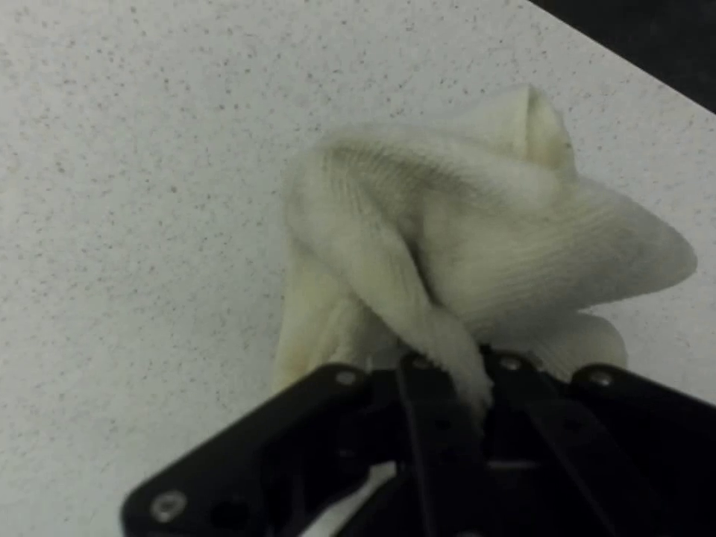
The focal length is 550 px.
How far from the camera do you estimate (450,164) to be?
0.139m

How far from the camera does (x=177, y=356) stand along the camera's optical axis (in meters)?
0.287

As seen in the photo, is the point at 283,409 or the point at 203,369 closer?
the point at 283,409

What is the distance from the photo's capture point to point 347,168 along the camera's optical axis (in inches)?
5.84

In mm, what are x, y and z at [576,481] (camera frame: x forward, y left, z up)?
(85, -33, -33)

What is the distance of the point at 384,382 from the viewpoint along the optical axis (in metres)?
0.129

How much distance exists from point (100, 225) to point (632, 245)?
8.75 inches

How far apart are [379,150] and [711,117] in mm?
237

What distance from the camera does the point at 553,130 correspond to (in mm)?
145

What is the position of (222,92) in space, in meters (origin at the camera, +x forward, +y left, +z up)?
(0.244, 0.061, 0.080)

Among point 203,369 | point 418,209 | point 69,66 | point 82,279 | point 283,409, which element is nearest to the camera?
point 283,409

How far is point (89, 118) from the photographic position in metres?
0.237

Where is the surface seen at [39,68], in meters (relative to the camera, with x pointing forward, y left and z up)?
(0.226, 0.135, 0.085)

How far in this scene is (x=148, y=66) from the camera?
234mm

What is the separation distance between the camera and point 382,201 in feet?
0.492

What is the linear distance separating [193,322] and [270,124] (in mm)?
110

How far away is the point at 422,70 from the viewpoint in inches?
10.15

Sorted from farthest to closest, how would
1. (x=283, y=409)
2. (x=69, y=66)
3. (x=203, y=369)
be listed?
1. (x=203, y=369)
2. (x=69, y=66)
3. (x=283, y=409)

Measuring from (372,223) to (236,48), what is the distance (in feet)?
0.461

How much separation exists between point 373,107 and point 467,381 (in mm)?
164

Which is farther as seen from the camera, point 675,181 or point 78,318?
point 675,181

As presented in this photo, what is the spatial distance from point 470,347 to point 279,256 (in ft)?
0.511

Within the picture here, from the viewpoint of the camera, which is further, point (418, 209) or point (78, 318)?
point (78, 318)
